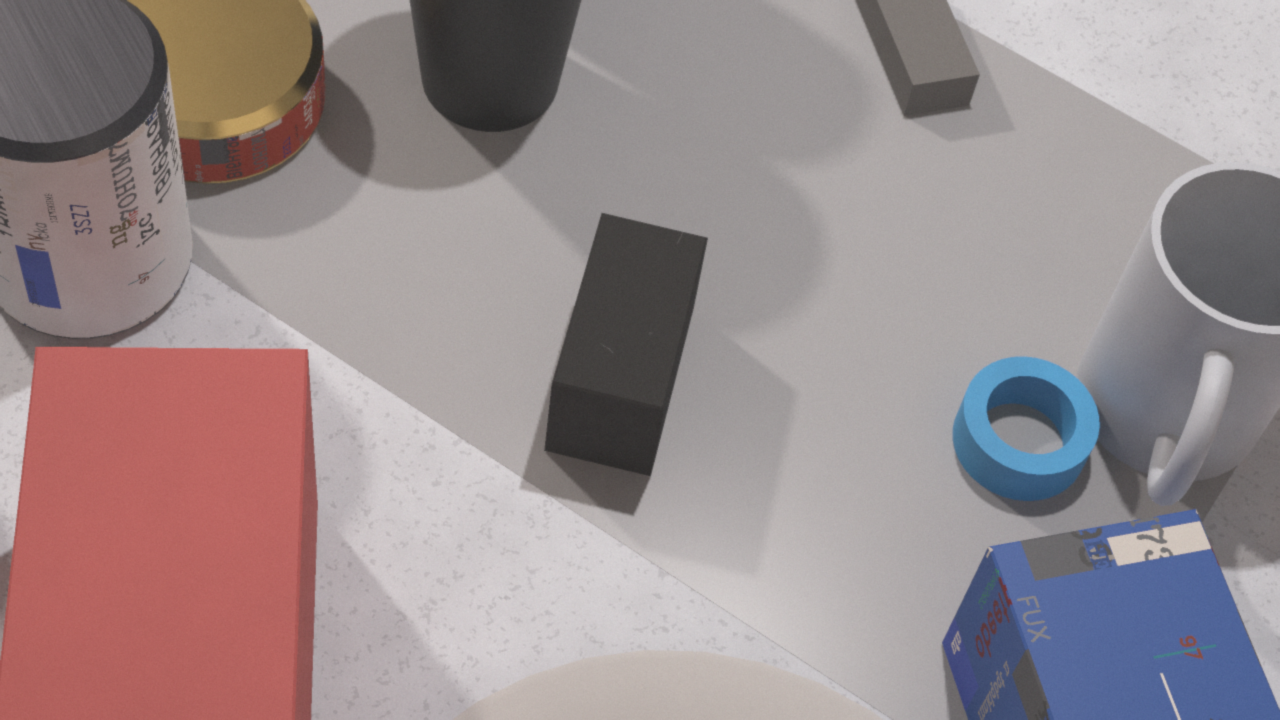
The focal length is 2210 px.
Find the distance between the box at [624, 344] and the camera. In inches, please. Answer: 29.2
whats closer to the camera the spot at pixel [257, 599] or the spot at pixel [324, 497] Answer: spot at pixel [257, 599]
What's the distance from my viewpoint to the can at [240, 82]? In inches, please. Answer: 31.5
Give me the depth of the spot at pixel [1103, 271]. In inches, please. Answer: 32.9
